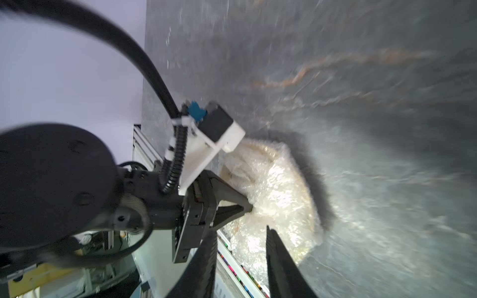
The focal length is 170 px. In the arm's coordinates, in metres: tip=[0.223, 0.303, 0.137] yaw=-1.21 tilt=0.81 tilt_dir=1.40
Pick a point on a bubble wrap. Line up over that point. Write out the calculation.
Bubble wrap: at (260, 171)
Where the gripper would land: (309, 191)
Gap right in the picture ~ -0.057 m
Gap up in the picture ~ 0.013 m
Picture right, in the arm's axes = (cos(yaw), sin(yaw)) = (cos(-1.21), sin(-1.21)) = (0.353, -0.936)
Picture up, in the arm's axes = (-sin(yaw), cos(yaw)) = (0.936, 0.353)
Move = gap right * picture right + gap up * picture up = -0.057 * (0.353, -0.936) + 0.013 * (0.936, 0.353) = (-0.008, 0.058) m
Goal = tip + move = (0.223, 0.303) + (-0.008, 0.058) = (0.215, 0.361) m
Distance to move = sqrt((-0.008)**2 + 0.058**2) = 0.059 m
Already lined up (within 0.02 m)? 0.059 >= 0.02, so no
